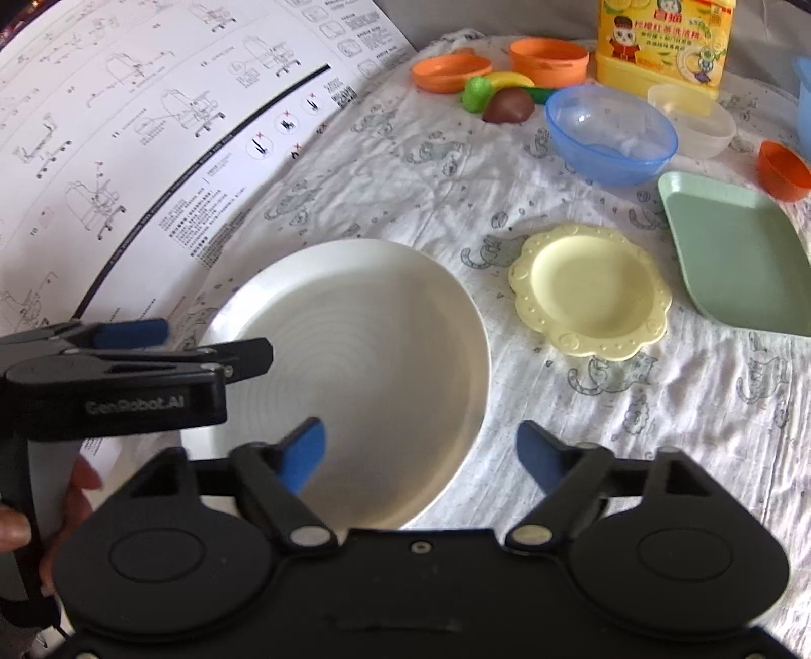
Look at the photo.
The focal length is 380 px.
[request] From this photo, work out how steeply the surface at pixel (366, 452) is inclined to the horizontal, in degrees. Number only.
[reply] 19
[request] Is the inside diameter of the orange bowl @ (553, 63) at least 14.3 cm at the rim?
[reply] no
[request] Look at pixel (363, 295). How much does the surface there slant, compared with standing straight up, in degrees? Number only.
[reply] 77
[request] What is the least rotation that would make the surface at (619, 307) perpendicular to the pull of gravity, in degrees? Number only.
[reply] 6
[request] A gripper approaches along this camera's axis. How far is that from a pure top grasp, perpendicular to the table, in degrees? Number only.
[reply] 33
